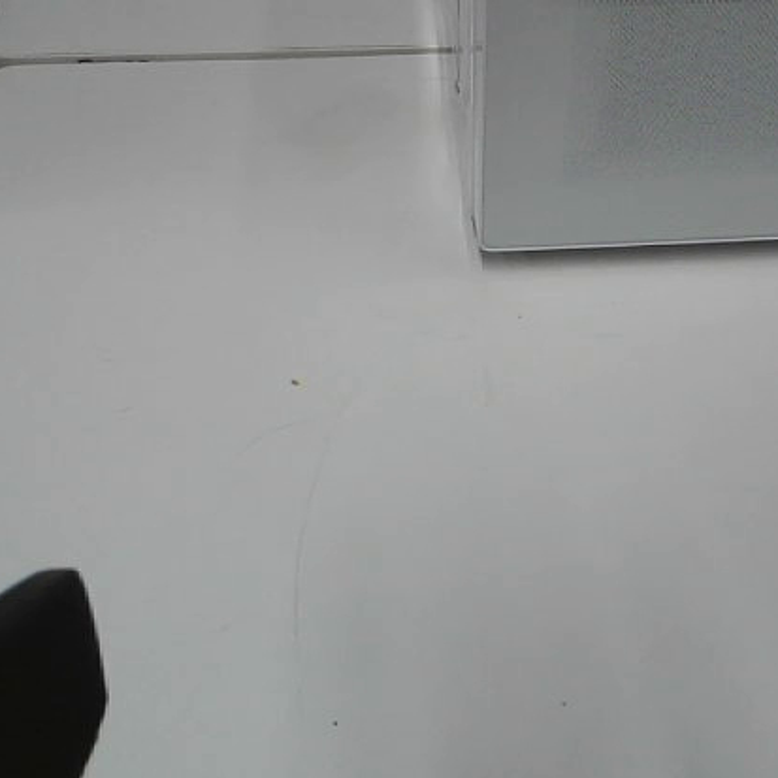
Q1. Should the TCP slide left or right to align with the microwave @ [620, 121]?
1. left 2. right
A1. 2

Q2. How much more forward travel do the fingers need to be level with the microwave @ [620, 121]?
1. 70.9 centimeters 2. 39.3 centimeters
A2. 2

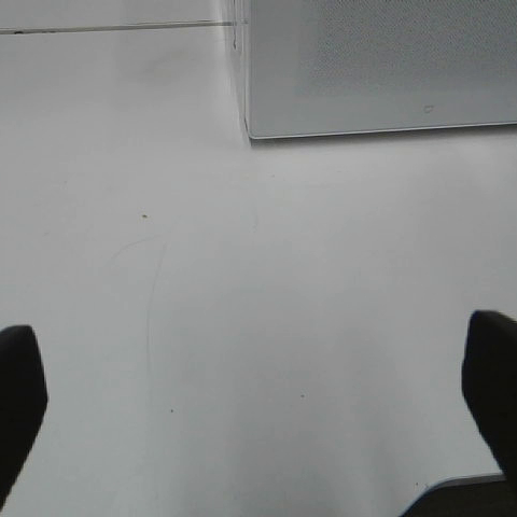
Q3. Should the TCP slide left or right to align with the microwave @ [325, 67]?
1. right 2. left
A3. 1

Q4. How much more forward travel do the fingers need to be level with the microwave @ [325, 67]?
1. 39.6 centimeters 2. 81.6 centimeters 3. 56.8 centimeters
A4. 1

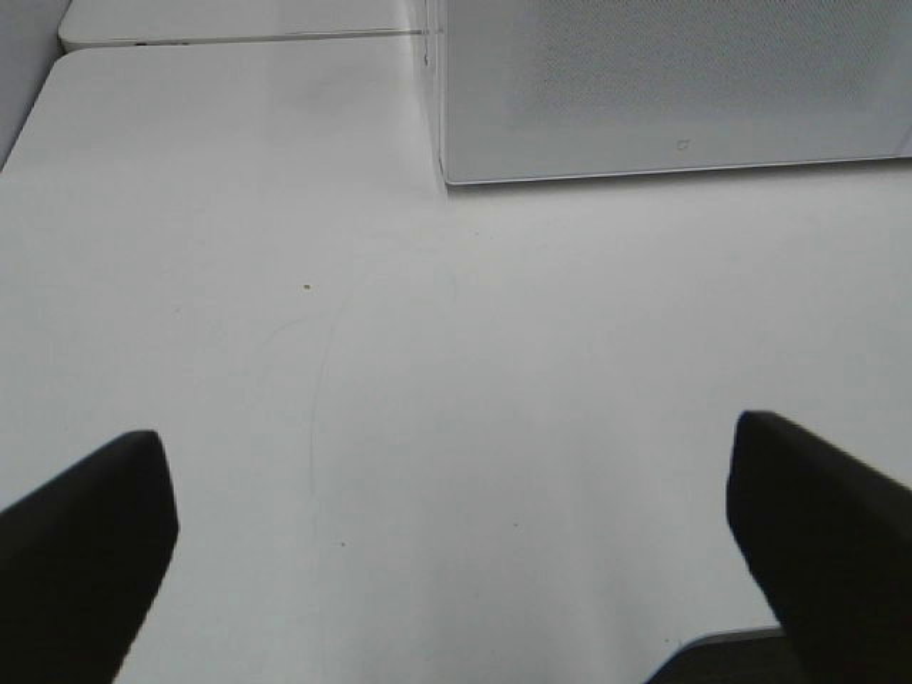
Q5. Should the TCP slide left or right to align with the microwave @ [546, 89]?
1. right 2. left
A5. 1

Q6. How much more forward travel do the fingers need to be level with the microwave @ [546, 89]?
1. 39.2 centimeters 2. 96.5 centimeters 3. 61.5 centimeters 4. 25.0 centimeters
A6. 1

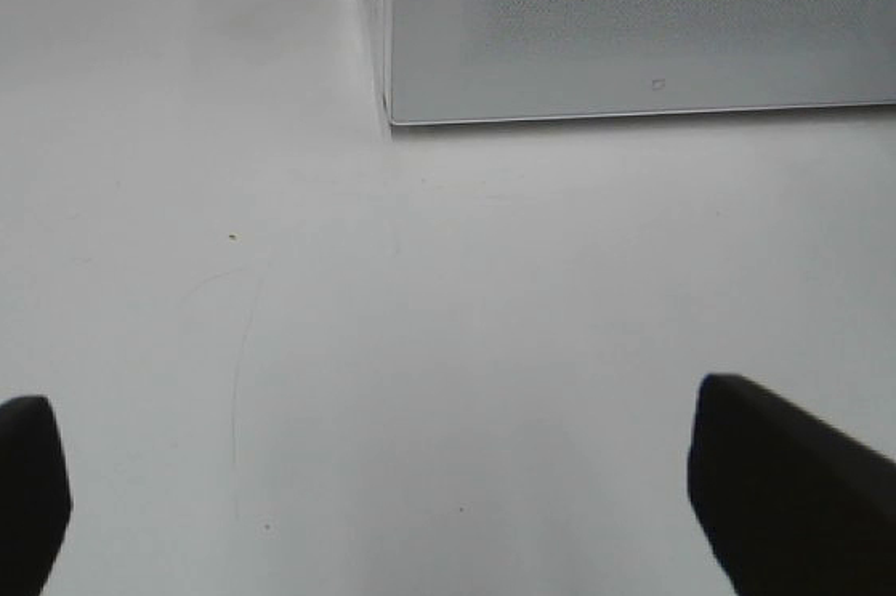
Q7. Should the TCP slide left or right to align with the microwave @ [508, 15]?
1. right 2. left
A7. 1

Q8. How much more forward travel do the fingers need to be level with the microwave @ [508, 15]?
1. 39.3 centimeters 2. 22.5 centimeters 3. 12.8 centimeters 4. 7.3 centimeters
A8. 1

